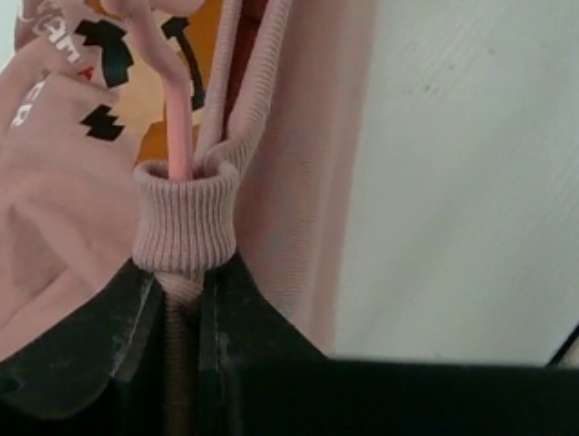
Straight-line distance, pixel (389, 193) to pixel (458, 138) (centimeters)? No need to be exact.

Roughly 4 cm

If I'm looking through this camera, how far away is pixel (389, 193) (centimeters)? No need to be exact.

Roughly 37 cm

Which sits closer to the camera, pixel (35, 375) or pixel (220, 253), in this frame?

Pixel (35, 375)

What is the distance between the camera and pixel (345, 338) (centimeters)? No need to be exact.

Roughly 37 cm

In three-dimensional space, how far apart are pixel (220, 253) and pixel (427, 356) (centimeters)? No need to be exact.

Roughly 26 cm

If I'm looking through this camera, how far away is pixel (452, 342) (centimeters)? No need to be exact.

Roughly 36 cm

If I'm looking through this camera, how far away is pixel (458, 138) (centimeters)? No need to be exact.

Roughly 36 cm

